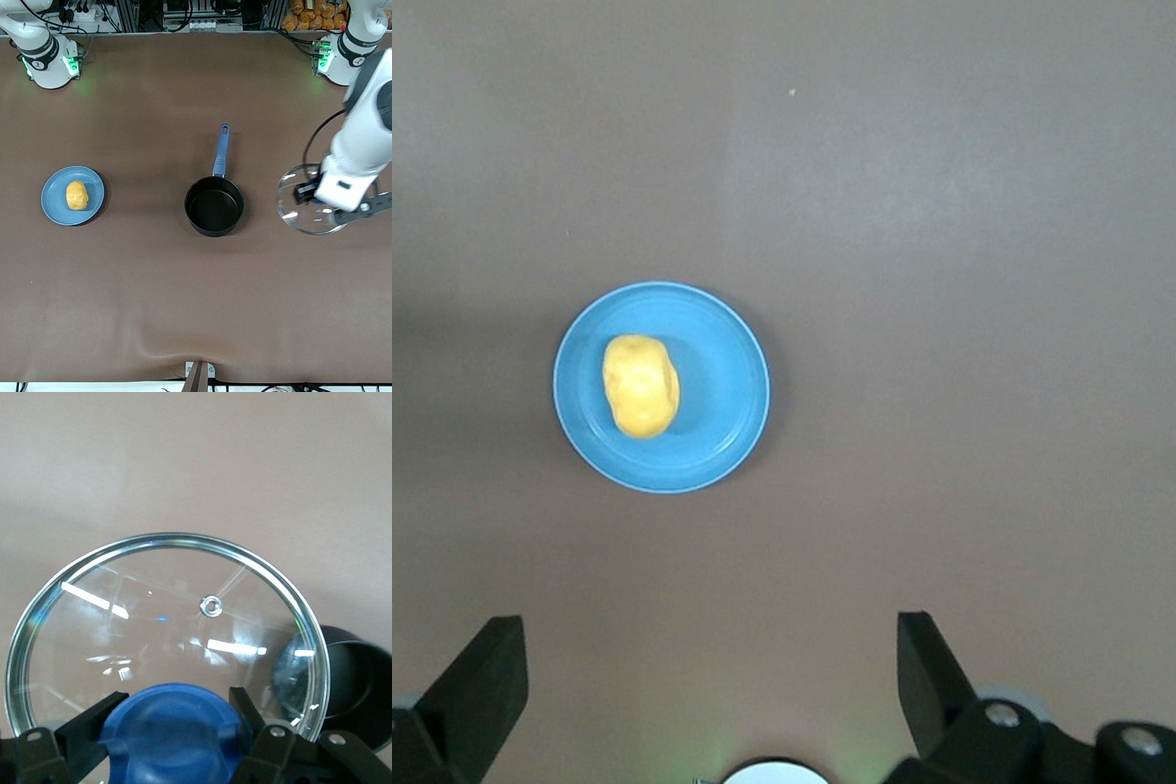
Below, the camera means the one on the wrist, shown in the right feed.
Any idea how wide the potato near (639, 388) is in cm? 6.3 centimetres.
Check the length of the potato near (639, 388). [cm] 9.0 centimetres.
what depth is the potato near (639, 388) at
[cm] 53.9 centimetres.
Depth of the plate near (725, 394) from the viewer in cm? 59.2 centimetres.
